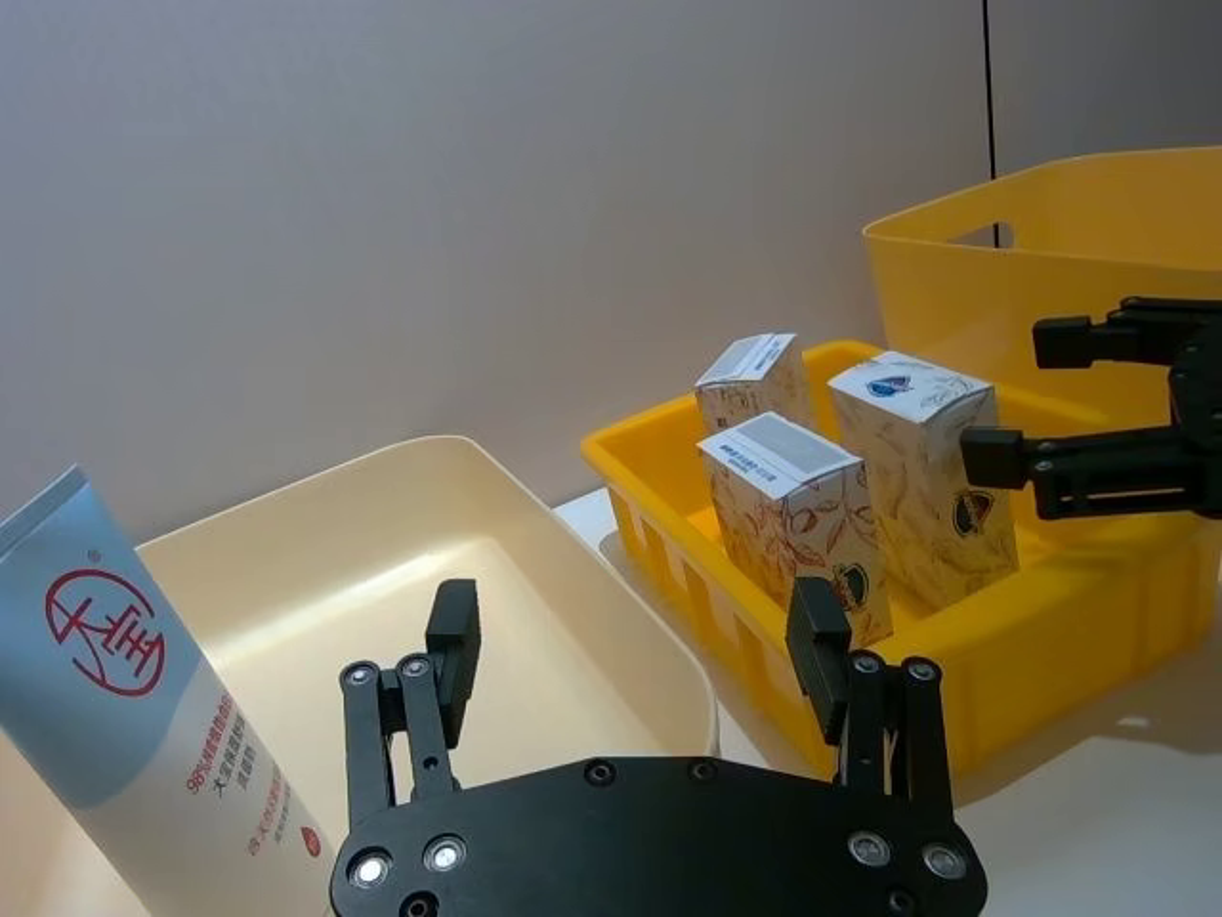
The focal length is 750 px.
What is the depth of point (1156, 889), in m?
0.212
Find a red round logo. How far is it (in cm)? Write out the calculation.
Location: (100, 616)
Endpoints: (58, 579), (158, 679)
Span in the image = sqrt((158 - 58)^2 + (679 - 579)^2) = 141 px
Physical span: about 3.7 cm
Distance from the camera = focal length * physical span / span in the image = 750 * 3.7 / 141 = 19.7 cm
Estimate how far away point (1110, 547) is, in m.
0.232
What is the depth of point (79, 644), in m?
0.187
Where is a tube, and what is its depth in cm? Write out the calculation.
Location: (117, 707)
Endpoints: (52, 788), (217, 678)
Span in the image = sqrt((217 - 52)^2 + (788 - 678)^2) = 198 px
Physical span: about 5.2 cm
Distance from the camera = focal length * physical span / span in the image = 750 * 5.2 / 198 = 19.7 cm
